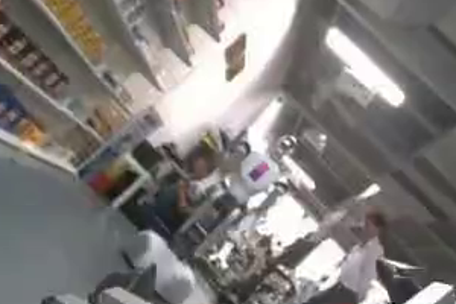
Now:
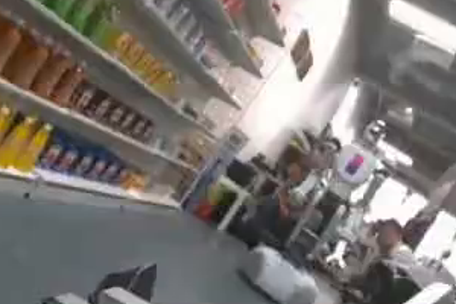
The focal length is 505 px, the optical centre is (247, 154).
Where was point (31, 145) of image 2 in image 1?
out of view
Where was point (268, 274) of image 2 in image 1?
[149, 260]
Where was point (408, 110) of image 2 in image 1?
[322, 136]
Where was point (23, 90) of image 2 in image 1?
out of view
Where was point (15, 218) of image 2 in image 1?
out of view
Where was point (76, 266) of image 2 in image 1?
out of view
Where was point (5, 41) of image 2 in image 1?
out of view
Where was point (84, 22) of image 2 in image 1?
out of view
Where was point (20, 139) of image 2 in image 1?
out of view
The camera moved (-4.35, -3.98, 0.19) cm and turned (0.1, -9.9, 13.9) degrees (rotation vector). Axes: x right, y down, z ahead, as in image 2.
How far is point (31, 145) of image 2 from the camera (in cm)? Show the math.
In image 1: out of view, so can't triangulate
Estimated depth ≈ 223.0 cm
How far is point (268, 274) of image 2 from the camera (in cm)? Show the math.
In image 1: (149, 260)
Lens distortion: small
Corrected for the turn = (149, 260) rotated by (-0.1, 9.9, -13.9) degrees = (264, 269)
Parallax in y = 269 − 274 = -5 px, too small to triangulate
Estimated depth ≈ 418.1 cm
